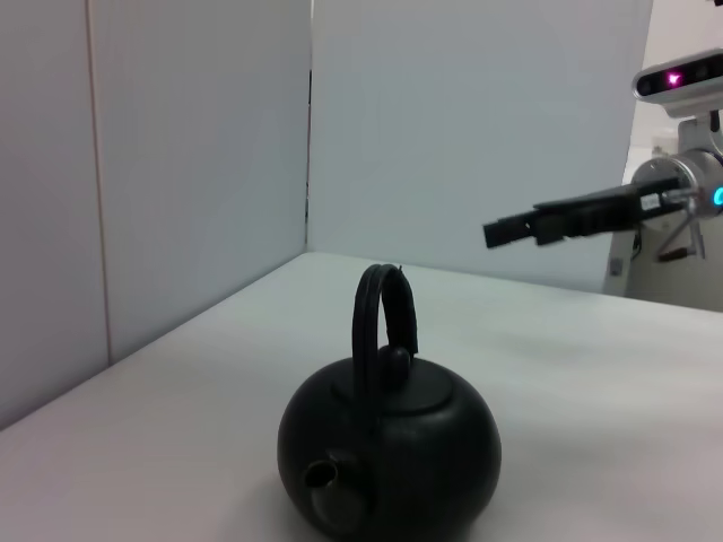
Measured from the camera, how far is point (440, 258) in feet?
3.01

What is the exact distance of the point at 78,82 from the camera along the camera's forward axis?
0.52 meters

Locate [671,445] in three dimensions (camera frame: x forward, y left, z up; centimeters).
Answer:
(52.2, -23.8, -12.9)

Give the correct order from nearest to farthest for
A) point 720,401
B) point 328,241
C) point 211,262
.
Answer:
point 720,401 → point 211,262 → point 328,241

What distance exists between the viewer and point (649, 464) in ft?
1.62

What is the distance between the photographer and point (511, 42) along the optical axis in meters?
0.81

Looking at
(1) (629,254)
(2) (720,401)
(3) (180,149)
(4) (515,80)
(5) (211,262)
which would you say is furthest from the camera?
(1) (629,254)

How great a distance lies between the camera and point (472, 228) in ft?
2.92

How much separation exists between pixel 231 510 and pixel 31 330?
21.6 cm

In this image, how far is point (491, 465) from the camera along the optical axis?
15.49 inches

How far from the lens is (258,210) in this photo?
0.82 metres

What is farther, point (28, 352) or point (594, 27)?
point (594, 27)

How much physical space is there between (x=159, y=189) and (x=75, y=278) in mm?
124

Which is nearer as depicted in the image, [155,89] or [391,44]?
[155,89]

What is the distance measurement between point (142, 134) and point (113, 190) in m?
0.06

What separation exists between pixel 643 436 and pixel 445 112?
0.47m

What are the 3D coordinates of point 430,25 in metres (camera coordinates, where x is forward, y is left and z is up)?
(0.836, -0.093, 0.300)

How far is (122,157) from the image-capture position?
1.906ft

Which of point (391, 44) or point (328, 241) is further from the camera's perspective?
point (328, 241)

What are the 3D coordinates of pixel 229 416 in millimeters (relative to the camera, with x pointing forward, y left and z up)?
(535, 96, -111)

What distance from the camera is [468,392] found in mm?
411

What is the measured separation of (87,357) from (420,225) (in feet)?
1.55

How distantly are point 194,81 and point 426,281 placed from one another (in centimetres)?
37.2
